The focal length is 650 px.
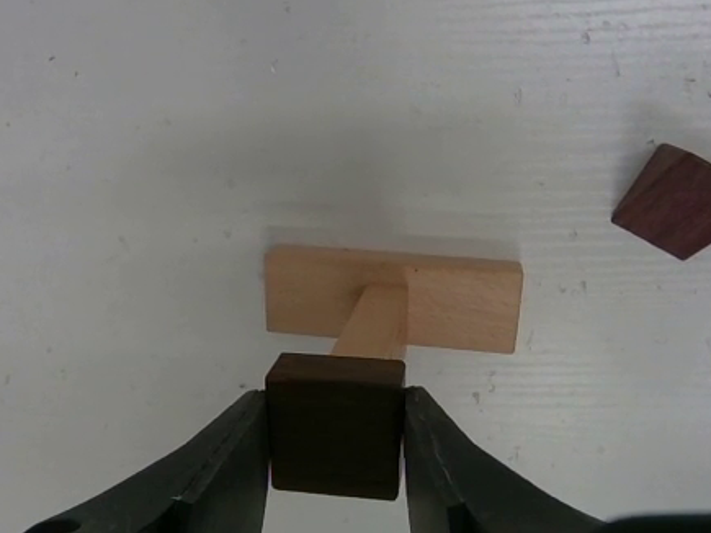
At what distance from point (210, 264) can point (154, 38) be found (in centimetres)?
8.1

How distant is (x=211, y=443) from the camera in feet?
0.344

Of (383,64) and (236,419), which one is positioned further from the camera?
(383,64)

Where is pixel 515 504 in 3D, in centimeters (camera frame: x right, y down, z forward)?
(2.0, 2.9, 7.7)

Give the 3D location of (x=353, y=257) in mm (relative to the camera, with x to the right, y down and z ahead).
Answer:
(-1, -3, 228)

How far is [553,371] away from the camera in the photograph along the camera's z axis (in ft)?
0.770

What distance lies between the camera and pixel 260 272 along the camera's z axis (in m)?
0.245

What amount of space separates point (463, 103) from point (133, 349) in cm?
16.2

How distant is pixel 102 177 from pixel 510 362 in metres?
0.167

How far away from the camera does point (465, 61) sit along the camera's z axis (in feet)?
0.695

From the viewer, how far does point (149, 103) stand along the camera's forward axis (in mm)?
235

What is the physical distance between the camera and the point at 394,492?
0.144 m

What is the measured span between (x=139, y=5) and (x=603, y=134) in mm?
160

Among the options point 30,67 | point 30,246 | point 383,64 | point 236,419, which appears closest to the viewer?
point 236,419

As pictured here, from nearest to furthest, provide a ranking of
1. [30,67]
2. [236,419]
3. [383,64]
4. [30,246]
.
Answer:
1. [236,419]
2. [383,64]
3. [30,67]
4. [30,246]

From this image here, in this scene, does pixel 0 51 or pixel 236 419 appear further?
pixel 0 51

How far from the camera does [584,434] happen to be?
23.9cm

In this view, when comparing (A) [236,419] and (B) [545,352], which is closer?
(A) [236,419]

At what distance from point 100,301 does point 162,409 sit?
0.052 m

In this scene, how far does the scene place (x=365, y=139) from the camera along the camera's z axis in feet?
0.735

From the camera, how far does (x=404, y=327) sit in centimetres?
21.5

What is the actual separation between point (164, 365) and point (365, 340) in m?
0.120

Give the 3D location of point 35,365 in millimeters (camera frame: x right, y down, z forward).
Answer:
(-138, 43, 276)
